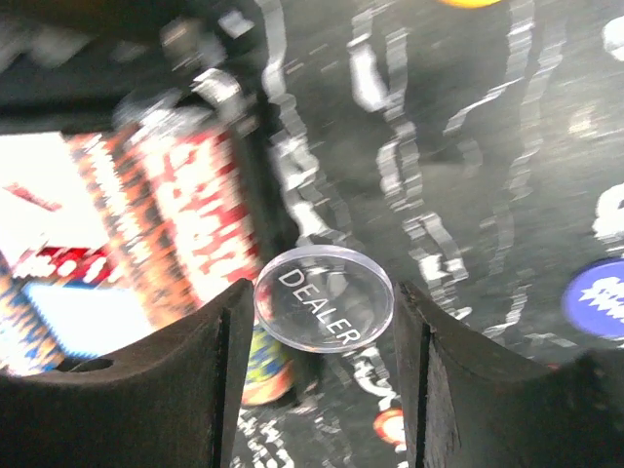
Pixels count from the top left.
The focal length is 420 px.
What's the depth of pixel <244, 78> in this frame?

20.1 centimeters.

Can you tell me whether pixel <405, 340> or pixel <434, 343> is closer to the camera?

Pixel <434, 343>.

whats closer to the camera pixel <2, 269> or pixel <364, 52>

Pixel <364, 52>.

How far from the camera would you say pixel <167, 107> is?

17.4 centimeters.

Say the depth of pixel <242, 308>.

13.1 centimeters.

Could you work out the distance between pixel <434, 343> and pixel <364, 52>?

13.6 centimeters.

